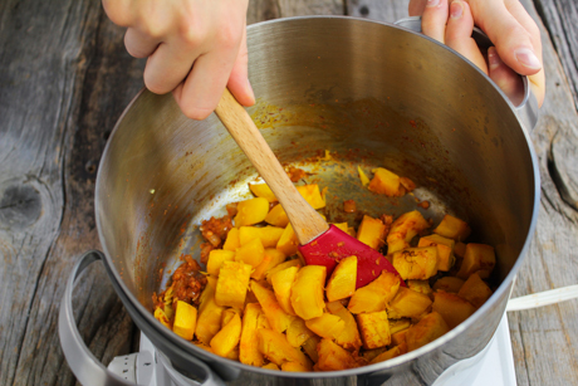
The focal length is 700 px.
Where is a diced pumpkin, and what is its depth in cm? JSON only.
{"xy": [250, 336], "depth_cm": 44.0}
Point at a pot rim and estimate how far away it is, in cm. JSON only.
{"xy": [351, 370], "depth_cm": 32.1}
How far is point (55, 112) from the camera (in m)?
0.59
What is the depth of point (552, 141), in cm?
55.8
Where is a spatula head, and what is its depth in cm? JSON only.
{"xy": [346, 249], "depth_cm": 46.2}
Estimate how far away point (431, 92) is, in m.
0.48
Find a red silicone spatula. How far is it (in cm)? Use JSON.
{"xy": [295, 205], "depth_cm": 45.6}
